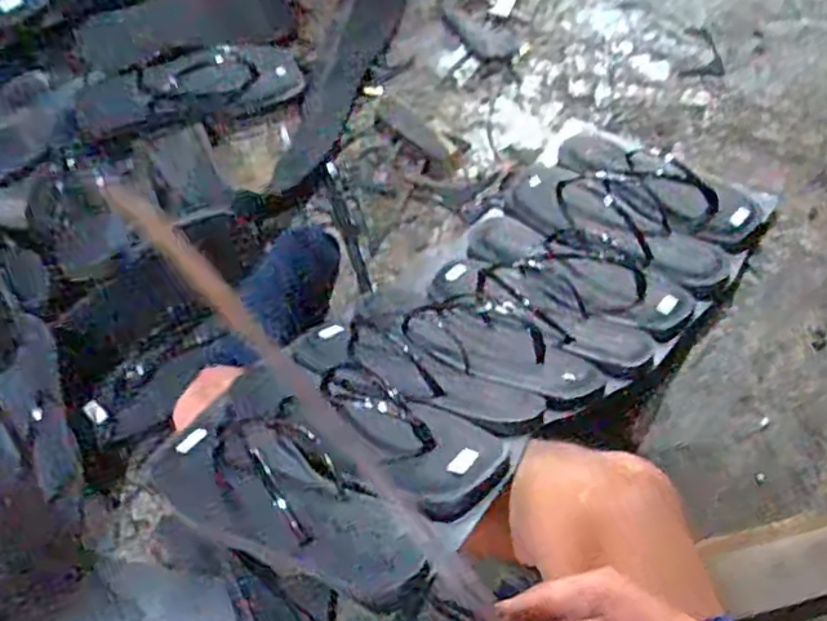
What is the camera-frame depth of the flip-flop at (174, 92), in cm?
94.2
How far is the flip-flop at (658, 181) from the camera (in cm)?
87.2
